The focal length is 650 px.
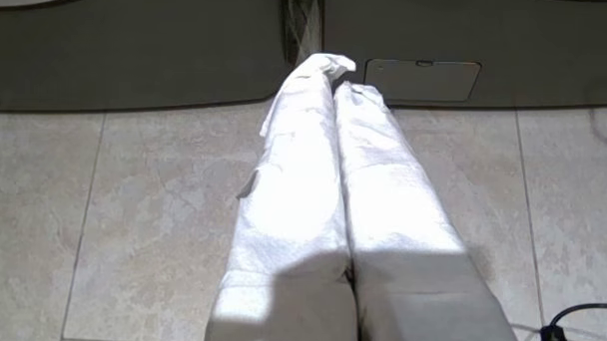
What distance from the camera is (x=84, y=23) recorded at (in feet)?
2.812

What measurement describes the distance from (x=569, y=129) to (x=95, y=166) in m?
0.770

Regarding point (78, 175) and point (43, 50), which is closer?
point (43, 50)

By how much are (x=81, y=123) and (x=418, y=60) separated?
56.6cm

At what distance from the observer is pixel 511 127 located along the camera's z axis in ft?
3.510

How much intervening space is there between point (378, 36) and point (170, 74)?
1.062 ft

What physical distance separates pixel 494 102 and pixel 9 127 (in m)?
0.806

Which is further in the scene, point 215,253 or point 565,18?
point 215,253

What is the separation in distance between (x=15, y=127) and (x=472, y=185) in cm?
76.1

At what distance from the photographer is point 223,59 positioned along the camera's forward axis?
95.6 centimetres

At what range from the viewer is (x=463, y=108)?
42.58 inches

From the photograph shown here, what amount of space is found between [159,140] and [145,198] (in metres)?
0.105

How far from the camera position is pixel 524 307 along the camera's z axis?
3.121 ft

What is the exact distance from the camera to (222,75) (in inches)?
39.22

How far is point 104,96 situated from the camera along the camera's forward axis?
3.390ft

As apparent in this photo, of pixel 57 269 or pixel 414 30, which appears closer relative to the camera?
pixel 414 30

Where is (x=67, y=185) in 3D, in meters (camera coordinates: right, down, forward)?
(-0.384, 0.024, 1.041)

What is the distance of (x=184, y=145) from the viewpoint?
1.068m

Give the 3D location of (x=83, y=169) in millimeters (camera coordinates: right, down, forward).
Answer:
(-362, -3, 1052)

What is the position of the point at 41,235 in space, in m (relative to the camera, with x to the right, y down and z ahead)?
(-0.412, 0.102, 1.009)

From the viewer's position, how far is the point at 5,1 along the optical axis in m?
0.784
